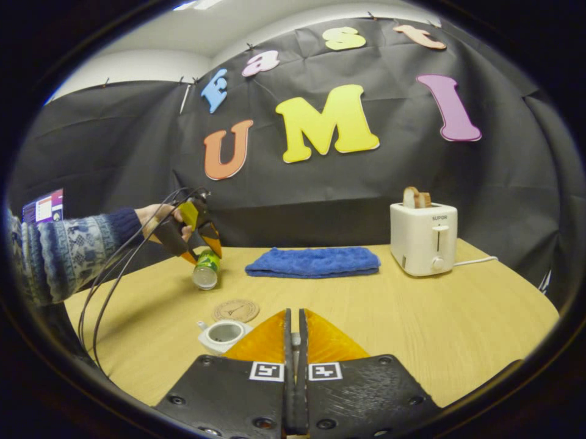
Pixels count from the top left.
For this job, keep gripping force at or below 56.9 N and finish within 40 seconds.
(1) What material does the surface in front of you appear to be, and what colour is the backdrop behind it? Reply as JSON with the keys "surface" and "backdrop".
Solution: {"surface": "light wood", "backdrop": "black"}
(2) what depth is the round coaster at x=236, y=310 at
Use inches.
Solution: About 12.8 inches
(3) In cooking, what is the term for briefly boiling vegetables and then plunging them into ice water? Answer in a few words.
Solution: Blanching
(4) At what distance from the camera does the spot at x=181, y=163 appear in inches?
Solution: About 39.0 inches
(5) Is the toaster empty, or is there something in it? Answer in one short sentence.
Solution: There is bread sticking out of the top of the toaster.
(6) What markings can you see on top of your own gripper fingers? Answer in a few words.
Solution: Black-and-white square tags
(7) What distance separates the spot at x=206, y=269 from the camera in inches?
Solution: About 16.1 inches
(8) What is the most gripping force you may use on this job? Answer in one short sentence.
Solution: The gripping force may be at most 56.9 N.
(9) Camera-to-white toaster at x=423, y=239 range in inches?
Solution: About 12.5 inches
